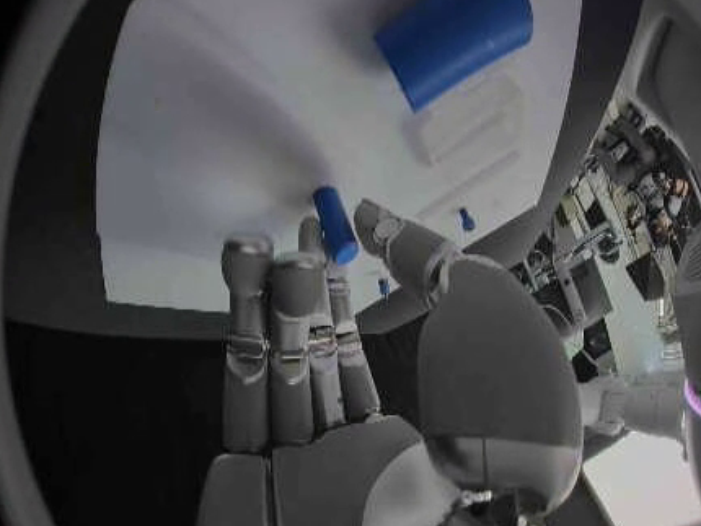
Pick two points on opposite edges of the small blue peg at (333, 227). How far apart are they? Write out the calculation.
True size ≈ 4.2 cm
Opposite edges: (319, 189), (347, 264)
Apparent size = √((347 − 319)² + (264 − 189)²) = 80 px
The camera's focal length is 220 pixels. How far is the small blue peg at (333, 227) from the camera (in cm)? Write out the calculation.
Depth = focal length × true size / apparent size = 220 × 4.2 / 80 = 11.6 cm
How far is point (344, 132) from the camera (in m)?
0.108
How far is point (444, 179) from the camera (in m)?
0.177
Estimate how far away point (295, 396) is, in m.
0.076
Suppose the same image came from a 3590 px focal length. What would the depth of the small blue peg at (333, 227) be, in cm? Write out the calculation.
Depth = focal length × true size / apparent size = 3590 × 4.2 / 80 = 188.5 cm
